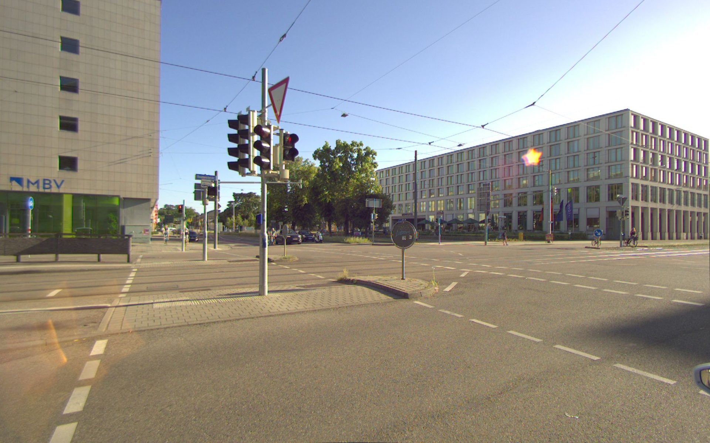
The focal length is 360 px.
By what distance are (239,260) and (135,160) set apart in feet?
86.5

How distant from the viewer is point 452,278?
9.43m

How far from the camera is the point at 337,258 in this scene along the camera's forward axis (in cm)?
1567

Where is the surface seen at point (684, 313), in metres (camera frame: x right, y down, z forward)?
(5.64, 1.49, 6.28)

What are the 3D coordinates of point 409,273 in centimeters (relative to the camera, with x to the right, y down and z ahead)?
(148, 135, 1035)

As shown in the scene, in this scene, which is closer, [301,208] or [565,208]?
[565,208]

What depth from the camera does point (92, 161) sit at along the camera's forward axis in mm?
32428

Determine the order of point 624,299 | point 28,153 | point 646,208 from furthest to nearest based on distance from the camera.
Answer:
point 646,208 → point 28,153 → point 624,299

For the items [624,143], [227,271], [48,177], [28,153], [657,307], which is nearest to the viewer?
[657,307]

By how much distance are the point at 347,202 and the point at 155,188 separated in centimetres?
2874

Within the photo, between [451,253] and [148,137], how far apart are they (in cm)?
3073

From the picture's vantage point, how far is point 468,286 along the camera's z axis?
8433 mm

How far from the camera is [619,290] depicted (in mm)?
8183

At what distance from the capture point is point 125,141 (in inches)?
1326

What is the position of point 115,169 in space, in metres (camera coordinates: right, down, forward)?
(-22.14, -4.82, 33.30)

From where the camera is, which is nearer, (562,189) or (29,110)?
(29,110)

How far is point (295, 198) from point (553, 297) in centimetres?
7343

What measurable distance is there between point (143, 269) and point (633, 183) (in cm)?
8115

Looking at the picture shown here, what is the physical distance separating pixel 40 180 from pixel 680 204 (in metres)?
107

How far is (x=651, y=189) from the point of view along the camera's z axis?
71.4m

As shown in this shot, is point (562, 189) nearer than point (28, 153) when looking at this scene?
No

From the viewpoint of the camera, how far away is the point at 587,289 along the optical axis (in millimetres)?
8387

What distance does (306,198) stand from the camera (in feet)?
262
